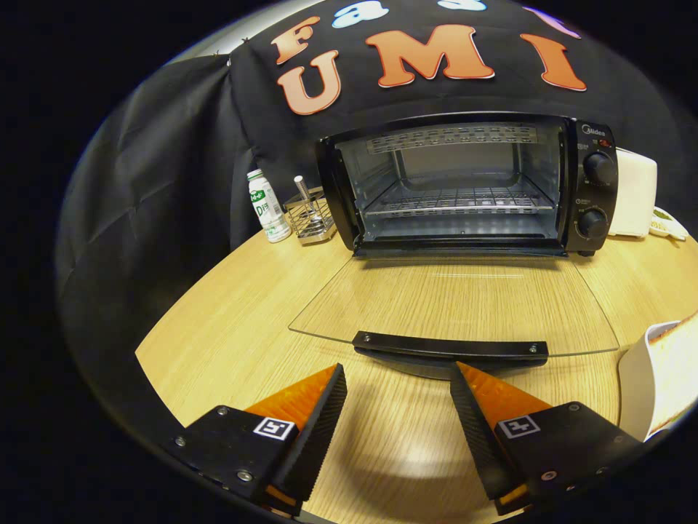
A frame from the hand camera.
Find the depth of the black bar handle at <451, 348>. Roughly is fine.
About 12 cm.
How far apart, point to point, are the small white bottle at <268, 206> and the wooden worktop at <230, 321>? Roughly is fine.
About 29 cm.
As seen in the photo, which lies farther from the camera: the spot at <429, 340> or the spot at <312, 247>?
The spot at <312, 247>.
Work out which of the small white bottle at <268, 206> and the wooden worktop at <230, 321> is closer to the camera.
The wooden worktop.
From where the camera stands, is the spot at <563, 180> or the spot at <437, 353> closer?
The spot at <437, 353>.
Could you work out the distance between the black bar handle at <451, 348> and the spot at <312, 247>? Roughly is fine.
About 36 cm.
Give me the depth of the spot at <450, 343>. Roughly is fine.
About 13 cm.
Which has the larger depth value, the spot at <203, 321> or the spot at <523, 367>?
The spot at <203, 321>.
